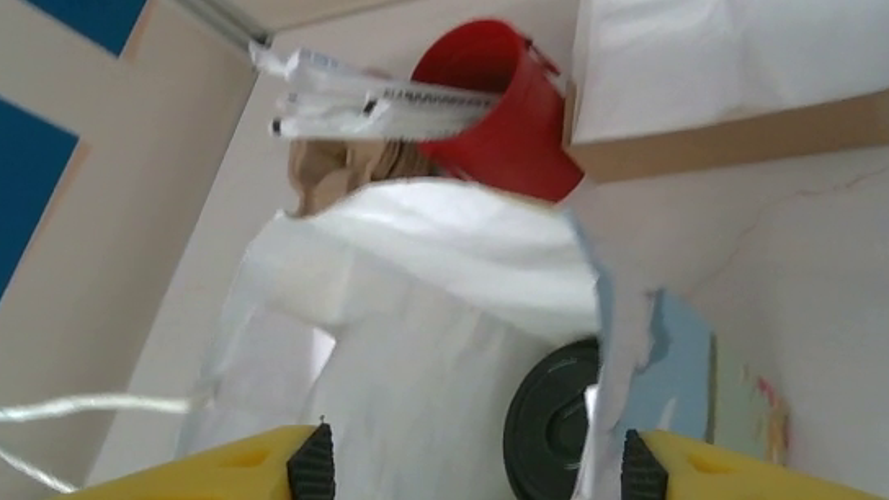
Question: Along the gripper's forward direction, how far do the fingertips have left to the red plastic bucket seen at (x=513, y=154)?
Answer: 33.8 cm

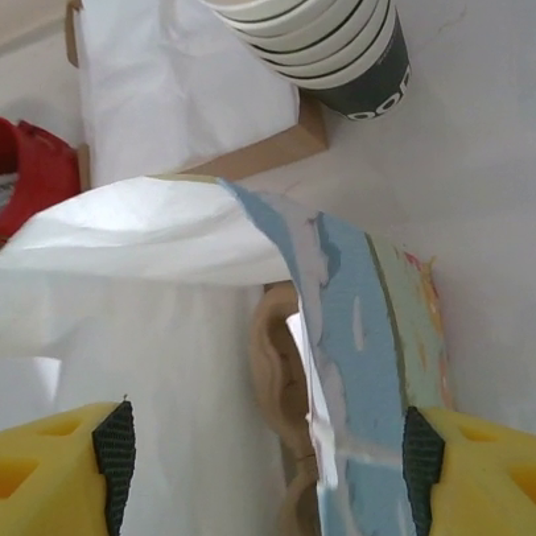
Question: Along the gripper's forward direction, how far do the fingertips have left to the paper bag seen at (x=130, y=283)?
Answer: 15.4 cm

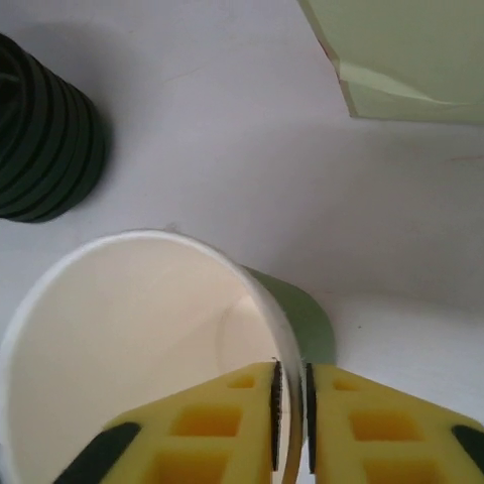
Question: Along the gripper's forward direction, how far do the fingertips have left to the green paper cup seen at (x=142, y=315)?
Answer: 4.3 cm

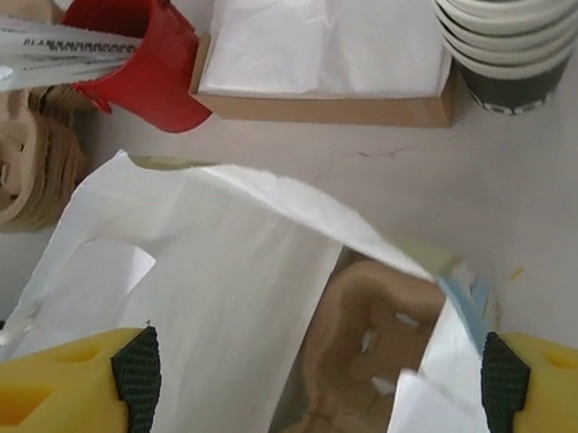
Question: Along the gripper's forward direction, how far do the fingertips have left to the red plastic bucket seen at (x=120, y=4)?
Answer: 39.0 cm

